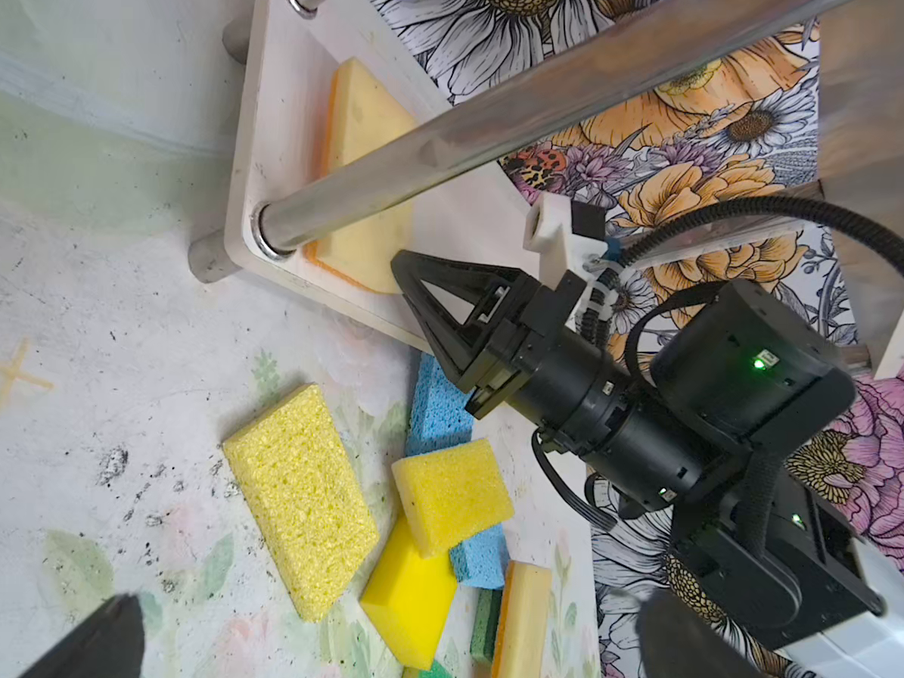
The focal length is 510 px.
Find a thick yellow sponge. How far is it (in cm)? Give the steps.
Position in the image: (287, 454)
Edge pixels: (267, 411), (345, 589)
Size in pixels = sqrt((345 - 267)^2 + (589 - 411)^2) = 194 px
Actual size ≈ 12.3 cm
Depth = focal length * actual size / size in pixels = 510 * 12.3 / 194 = 32.3 cm
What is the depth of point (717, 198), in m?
0.824
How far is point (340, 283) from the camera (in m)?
0.306
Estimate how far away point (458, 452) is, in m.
0.434
